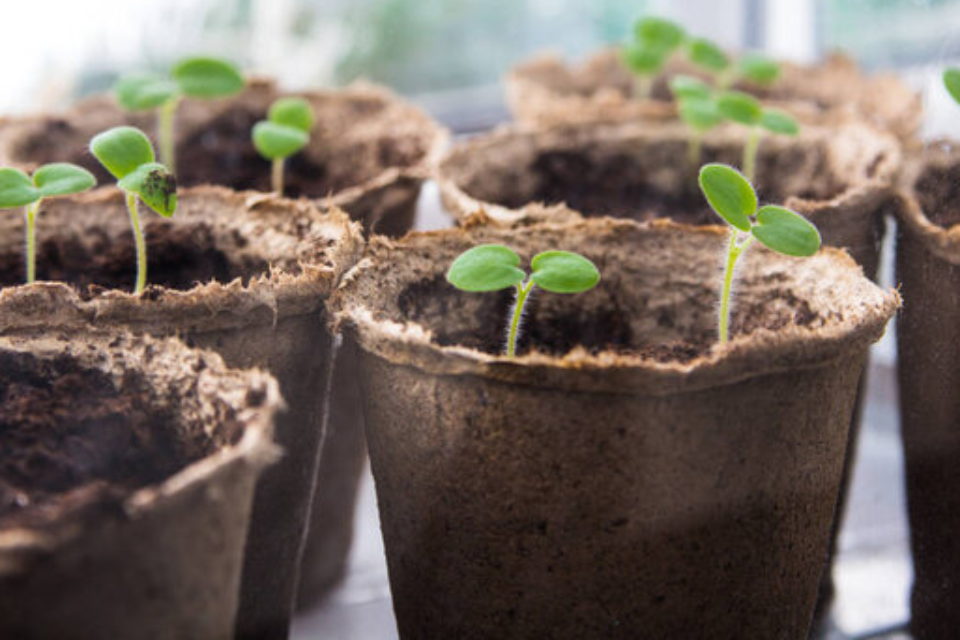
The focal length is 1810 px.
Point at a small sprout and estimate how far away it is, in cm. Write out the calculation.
Pixel: (751, 227)
Edges: (727, 165), (727, 339)
Apparent size = 339 - 165 = 174 px
Actual size ≈ 2.4 cm
Depth = focal length * actual size / apparent size = 1810 * 2.4 / 174 = 25.0 cm
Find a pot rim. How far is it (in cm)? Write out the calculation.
Pixel: (609, 362)
Edges: (334, 322), (872, 339)
Apparent size = sqrt((872 - 334)^2 + (339 - 322)^2) = 538 px
Actual size ≈ 7.0 cm
Depth = focal length * actual size / apparent size = 1810 * 7.0 / 538 = 23.6 cm
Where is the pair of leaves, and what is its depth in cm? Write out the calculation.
Pixel: (511, 274)
Edges: (450, 268), (599, 274)
Apparent size = sqrt((599 - 450)^2 + (274 - 268)^2) = 149 px
Actual size ≈ 2.1 cm
Depth = focal length * actual size / apparent size = 1810 * 2.1 / 149 = 25.5 cm
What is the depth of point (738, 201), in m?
0.25
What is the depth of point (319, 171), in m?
0.36
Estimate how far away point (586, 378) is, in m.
0.23
